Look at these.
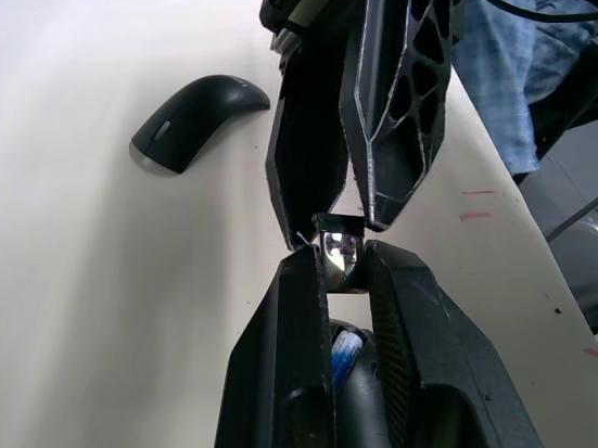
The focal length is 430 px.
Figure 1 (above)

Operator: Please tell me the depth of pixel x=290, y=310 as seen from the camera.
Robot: 72 mm.
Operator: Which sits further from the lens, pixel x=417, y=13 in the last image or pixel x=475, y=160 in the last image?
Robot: Pixel x=475, y=160 in the last image.
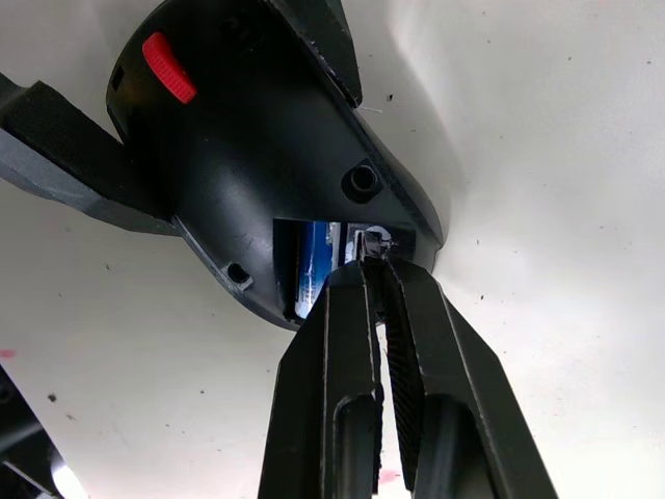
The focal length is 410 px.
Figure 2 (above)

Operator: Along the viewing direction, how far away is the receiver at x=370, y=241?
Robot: 112 mm.
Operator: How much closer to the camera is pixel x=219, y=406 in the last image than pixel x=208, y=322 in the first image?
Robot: 69 mm.
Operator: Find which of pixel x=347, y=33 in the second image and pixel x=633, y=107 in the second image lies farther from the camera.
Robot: Pixel x=633, y=107 in the second image.
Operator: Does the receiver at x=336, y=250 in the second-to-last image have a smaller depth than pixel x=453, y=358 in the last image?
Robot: No.
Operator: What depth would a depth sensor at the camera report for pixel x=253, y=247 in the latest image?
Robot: 111 mm.
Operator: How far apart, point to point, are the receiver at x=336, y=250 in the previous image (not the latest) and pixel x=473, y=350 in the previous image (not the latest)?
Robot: 42 mm.
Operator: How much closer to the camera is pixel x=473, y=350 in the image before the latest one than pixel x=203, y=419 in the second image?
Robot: 98 mm.
